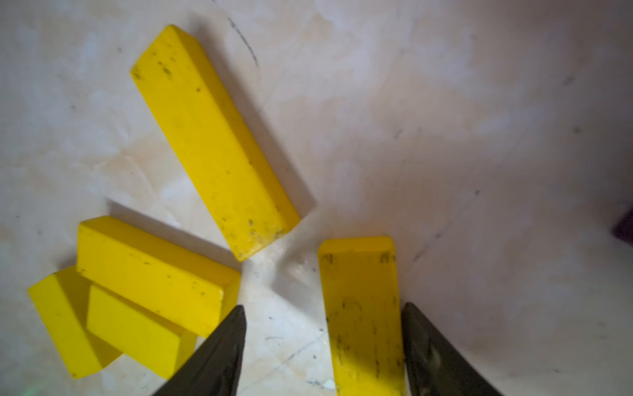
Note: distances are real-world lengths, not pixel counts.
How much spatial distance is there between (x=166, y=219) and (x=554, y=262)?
0.177 m

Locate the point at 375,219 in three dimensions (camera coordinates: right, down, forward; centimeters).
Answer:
(2.6, 0.9, 9.6)

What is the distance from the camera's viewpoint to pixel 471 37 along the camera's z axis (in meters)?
0.080

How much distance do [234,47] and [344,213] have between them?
8.6 cm

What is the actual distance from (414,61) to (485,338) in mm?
109

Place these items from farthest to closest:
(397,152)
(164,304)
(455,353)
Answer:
1. (164,304)
2. (397,152)
3. (455,353)

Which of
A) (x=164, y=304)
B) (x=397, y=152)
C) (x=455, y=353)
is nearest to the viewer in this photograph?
(x=455, y=353)

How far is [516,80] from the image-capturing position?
79mm

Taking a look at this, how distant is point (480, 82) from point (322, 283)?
0.092 metres

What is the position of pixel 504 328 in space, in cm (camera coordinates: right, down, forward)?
(7.7, 5.0, 9.0)

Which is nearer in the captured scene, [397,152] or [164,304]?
[397,152]

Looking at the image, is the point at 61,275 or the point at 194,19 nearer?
the point at 194,19

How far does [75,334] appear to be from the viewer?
0.433 feet

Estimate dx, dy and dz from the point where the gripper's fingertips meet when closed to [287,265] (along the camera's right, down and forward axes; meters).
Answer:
(-0.015, -0.019, 0.014)

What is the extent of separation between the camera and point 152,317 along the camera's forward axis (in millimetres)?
116

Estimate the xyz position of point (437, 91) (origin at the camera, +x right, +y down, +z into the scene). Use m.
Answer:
(0.046, -0.037, 0.084)

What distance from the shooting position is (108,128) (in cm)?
12.2

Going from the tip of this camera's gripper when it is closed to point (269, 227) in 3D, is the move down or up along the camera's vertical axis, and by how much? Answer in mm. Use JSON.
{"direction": "up", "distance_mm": 38}

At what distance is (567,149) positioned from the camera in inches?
3.07

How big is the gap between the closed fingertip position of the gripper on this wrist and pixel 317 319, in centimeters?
1.5

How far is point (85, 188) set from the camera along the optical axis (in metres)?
0.132

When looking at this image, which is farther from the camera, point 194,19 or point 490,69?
point 194,19

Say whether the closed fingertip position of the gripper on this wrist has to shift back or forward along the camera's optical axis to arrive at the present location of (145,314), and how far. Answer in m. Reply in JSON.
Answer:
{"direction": "forward", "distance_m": 0.021}

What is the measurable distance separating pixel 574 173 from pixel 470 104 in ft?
0.138

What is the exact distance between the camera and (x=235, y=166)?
9.3 centimetres

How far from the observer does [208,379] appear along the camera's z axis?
6.8cm

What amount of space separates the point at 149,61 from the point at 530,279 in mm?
176
